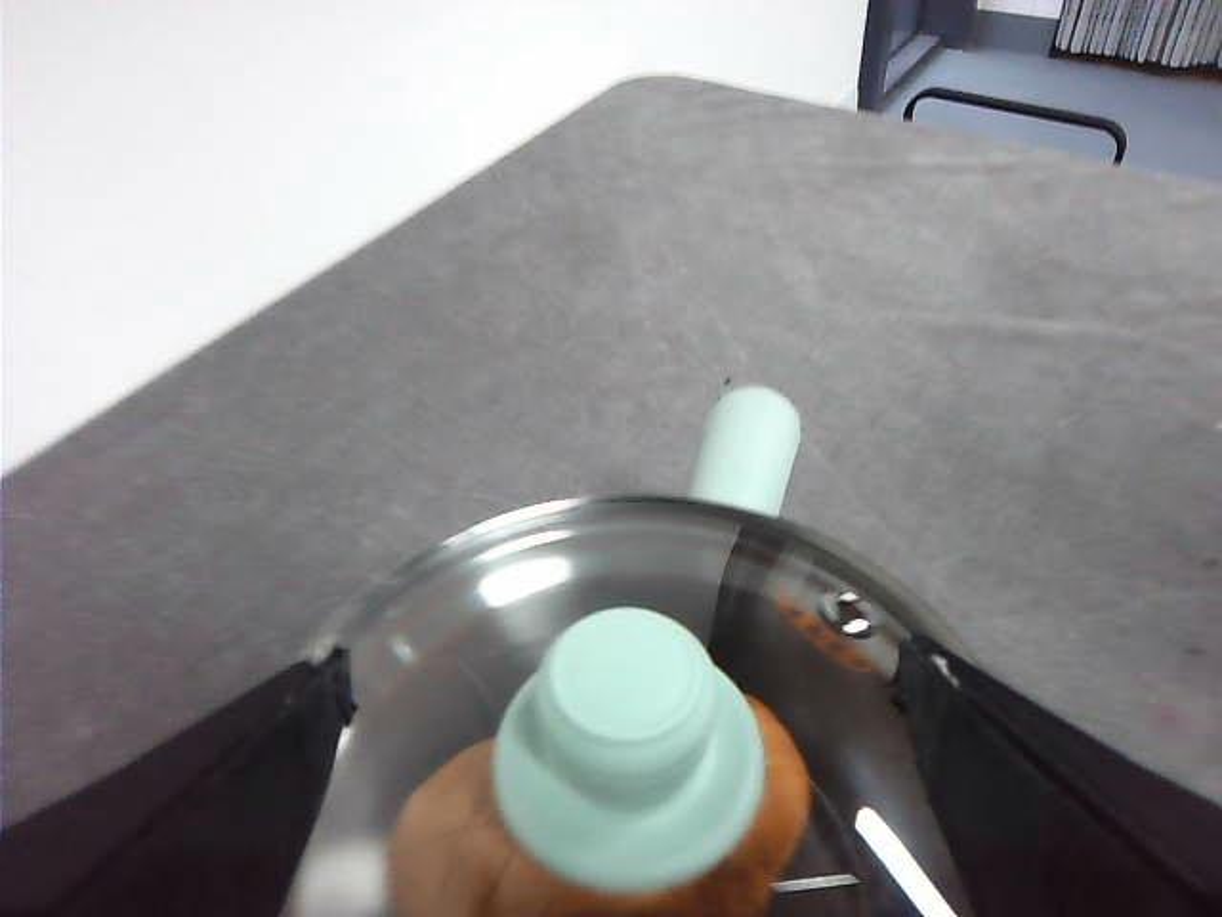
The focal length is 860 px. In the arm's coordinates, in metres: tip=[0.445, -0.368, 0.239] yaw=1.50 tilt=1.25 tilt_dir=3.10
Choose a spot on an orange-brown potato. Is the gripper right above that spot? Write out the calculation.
Orange-brown potato: at (455, 860)
Where the gripper would land: (646, 758)
Offset right in the picture ~ -0.040 m
Offset up in the picture ~ 0.005 m (as if seen from straight overhead; perspective puts the point's pixel below the landing spot)
Picture right, in the arm's axes = (cos(yaw), sin(yaw)) = (cos(1.50), sin(1.50)) = (0.071, 0.997)
Picture up, in the arm's axes = (-sin(yaw), cos(yaw)) = (-0.997, 0.071)
Move = offset right * picture right + offset up * picture up = -0.040 * (0.071, 0.997) + 0.005 * (-0.997, 0.071) = (-0.008, -0.040) m
Target = tip + move = (0.445, -0.368) + (-0.008, -0.040) = (0.437, -0.408) m
Length of the move = sqrt((-0.008)**2 + (-0.040)**2) = 0.041 m
Lined up (within 0.02 m)? 0.041 >= 0.02, so no
